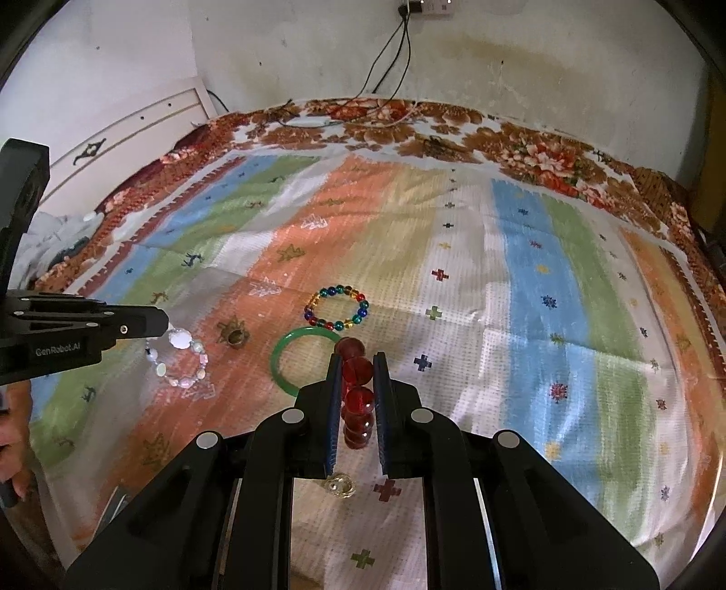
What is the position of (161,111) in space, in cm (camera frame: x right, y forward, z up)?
(-79.0, 69.3, 73.0)

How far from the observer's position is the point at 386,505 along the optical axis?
158mm

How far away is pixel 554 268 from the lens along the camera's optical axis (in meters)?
0.319

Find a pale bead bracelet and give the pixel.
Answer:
(179, 359)

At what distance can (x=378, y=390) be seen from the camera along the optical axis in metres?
0.093

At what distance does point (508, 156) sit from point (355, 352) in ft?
2.369

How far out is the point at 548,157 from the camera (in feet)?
1.882

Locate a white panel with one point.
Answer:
(135,136)

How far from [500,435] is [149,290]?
16.51 inches

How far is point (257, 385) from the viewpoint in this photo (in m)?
0.228

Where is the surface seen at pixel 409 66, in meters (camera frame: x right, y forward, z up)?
(0.153, 0.661, 0.747)

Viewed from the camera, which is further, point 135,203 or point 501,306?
point 135,203

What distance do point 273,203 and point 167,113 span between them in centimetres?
88.9

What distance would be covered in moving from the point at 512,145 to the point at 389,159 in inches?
14.95

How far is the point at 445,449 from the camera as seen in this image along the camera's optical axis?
0.063 meters

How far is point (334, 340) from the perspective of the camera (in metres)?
0.260

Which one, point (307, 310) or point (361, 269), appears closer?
point (307, 310)

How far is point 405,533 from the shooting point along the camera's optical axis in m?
0.140

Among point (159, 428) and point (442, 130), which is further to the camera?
point (442, 130)
